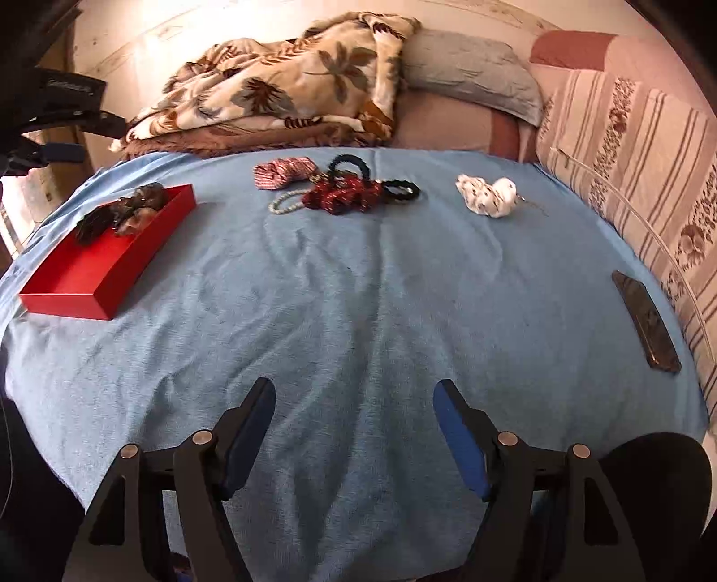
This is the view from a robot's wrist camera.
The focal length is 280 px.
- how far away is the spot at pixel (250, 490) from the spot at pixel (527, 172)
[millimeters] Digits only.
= 740
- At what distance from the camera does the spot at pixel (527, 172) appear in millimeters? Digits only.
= 500
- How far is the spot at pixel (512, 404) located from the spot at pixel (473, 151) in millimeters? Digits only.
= 630
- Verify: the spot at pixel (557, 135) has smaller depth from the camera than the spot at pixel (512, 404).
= No.
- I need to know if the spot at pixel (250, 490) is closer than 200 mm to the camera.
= Yes.
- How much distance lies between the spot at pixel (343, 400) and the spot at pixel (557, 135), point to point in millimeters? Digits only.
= 706
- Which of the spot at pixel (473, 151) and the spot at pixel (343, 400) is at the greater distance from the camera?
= spot at pixel (473, 151)
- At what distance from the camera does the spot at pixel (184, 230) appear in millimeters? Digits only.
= 294
